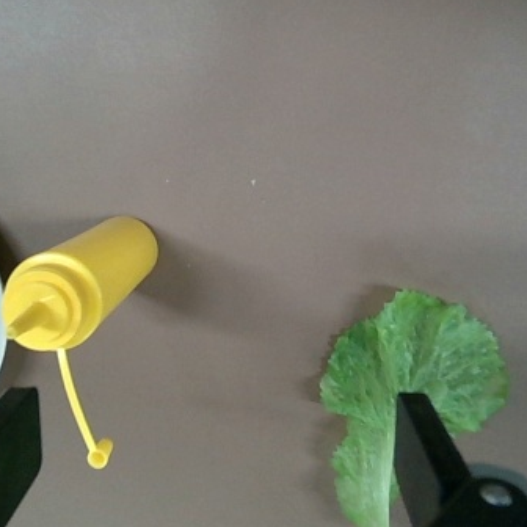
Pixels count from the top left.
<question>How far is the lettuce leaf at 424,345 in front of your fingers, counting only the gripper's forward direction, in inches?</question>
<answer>Approx. 9.1in.</answer>
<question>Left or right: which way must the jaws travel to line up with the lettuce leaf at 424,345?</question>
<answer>Pretty sure it's right.</answer>
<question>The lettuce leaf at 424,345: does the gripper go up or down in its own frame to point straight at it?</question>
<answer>You'd move down.</answer>
